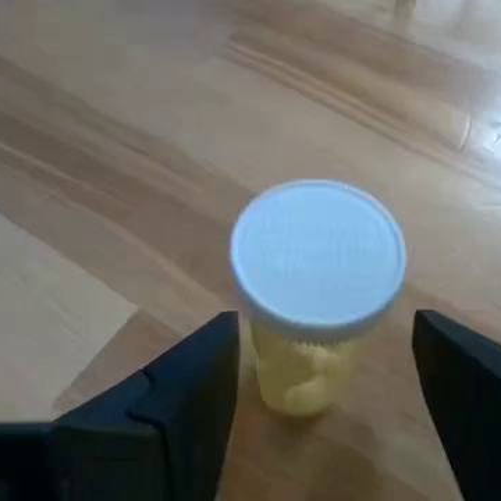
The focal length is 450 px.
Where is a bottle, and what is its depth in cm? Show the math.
Pixel: (317, 248)
Opposite edges: (247, 310), (403, 275)
Apparent size = √((403 − 247)² + (310 − 275)²) = 160 px
Physical size ≈ 2.3 cm
Depth = focal length × physical size / apparent size = 450 × 2.3 / 160 = 6.5 cm
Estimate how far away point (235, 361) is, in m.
0.10
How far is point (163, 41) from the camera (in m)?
0.20
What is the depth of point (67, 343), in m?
0.12
